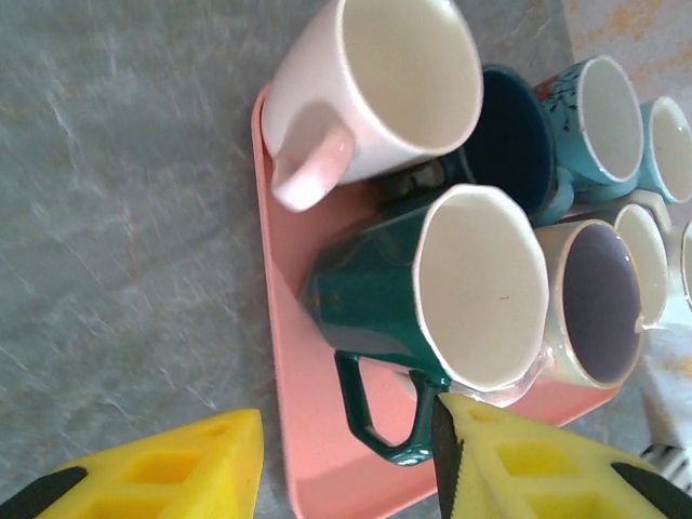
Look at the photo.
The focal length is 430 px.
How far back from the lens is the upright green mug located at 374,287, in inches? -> about 6.8 inches
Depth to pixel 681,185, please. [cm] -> about 32.2 centimetres
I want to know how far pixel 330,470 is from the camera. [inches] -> about 9.8 inches
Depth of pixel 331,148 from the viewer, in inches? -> about 6.5 inches
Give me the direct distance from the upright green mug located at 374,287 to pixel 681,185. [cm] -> about 29.7 centimetres
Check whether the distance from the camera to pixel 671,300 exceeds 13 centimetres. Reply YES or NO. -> YES
